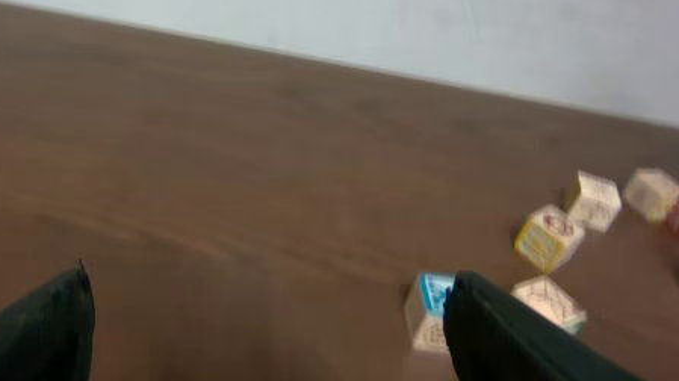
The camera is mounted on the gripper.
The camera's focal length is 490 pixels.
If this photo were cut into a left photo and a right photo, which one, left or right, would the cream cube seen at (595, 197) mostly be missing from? left
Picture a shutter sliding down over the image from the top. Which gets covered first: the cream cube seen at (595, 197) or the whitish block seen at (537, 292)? the cream cube
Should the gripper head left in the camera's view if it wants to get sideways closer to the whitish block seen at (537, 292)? no
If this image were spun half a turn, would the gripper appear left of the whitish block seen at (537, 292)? no
